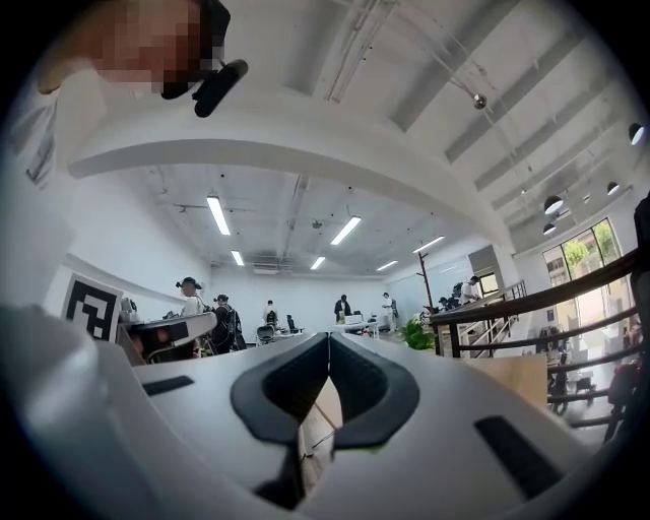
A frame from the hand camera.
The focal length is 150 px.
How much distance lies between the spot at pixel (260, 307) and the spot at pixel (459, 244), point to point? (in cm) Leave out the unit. 805.4
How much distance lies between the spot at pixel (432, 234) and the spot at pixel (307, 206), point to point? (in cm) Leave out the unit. 516.9
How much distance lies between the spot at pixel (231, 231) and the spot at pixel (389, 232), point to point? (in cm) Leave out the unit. 529.8
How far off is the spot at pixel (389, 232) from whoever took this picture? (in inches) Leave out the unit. 212.1
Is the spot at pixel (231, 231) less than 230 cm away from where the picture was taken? no
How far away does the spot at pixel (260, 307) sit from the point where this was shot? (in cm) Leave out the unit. 577.0
